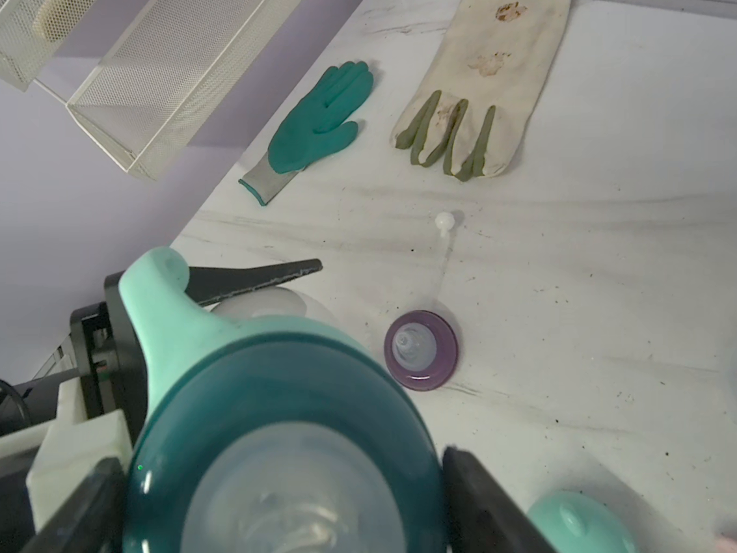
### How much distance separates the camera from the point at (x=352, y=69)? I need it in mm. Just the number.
582

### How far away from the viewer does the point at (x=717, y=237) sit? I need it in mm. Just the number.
392

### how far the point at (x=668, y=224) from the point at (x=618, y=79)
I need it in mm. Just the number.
150

